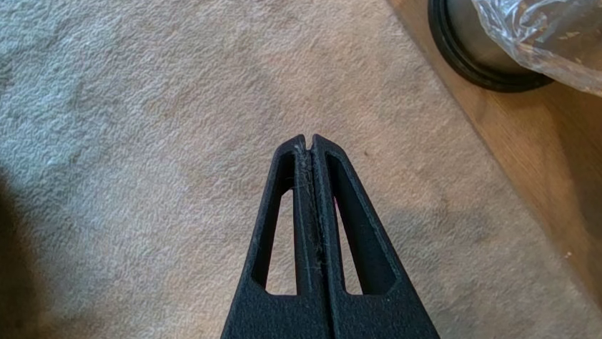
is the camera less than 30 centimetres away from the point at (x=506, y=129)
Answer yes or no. No.
